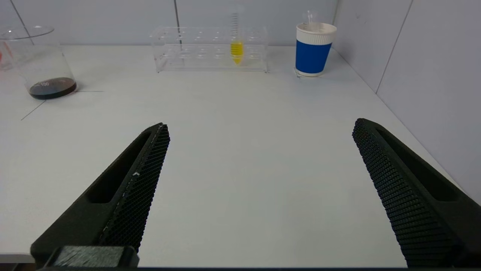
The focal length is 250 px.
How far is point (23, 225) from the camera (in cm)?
23.5
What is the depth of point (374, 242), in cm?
22.4
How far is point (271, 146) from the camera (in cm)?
33.0
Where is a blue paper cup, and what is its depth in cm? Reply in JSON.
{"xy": [314, 40], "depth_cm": 45.0}
